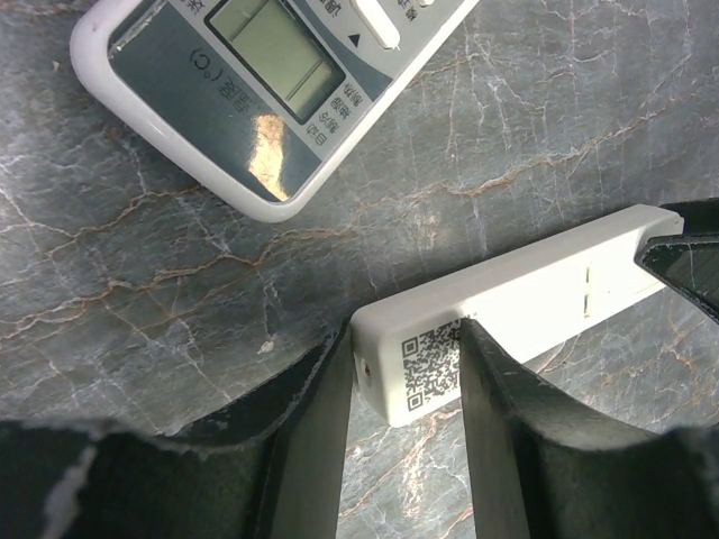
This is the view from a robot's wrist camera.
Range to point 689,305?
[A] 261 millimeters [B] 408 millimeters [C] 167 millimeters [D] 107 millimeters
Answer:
A
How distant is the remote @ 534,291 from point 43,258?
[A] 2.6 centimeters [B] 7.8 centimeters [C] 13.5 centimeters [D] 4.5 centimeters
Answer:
C
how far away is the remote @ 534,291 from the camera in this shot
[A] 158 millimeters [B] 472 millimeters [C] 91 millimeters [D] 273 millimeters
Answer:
A
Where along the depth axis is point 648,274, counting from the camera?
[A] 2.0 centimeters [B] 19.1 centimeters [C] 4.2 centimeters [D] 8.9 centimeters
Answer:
B
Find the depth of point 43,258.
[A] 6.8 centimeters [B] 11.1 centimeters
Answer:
B
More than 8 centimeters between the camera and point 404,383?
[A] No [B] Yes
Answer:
B
